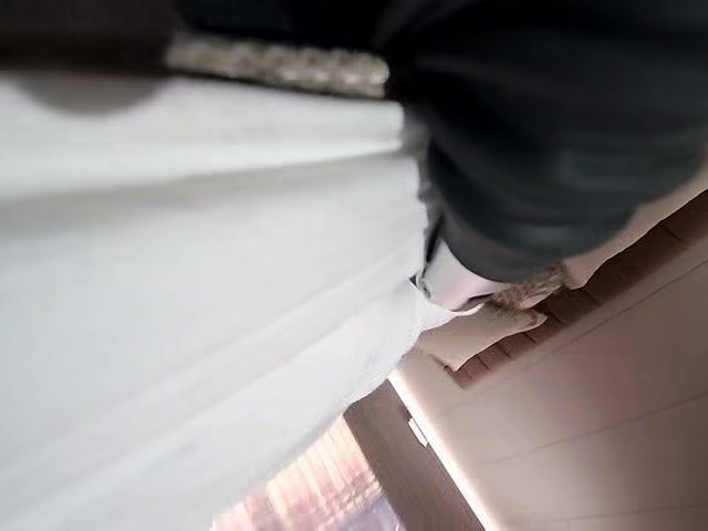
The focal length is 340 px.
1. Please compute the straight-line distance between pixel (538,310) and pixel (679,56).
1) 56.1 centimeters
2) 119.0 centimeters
2)
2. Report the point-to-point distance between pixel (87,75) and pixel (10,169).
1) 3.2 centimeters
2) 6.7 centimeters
1)
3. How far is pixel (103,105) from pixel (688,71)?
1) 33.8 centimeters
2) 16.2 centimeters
2)
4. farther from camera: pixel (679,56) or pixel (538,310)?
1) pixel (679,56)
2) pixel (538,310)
2)
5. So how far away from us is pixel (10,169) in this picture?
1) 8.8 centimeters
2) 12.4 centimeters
1)
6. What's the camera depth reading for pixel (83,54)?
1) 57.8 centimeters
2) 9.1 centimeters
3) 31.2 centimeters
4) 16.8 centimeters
2)
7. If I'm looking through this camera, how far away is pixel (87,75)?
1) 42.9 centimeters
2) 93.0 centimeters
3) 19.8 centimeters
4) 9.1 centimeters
4)
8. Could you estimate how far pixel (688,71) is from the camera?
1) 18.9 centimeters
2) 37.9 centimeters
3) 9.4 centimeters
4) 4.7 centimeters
3)
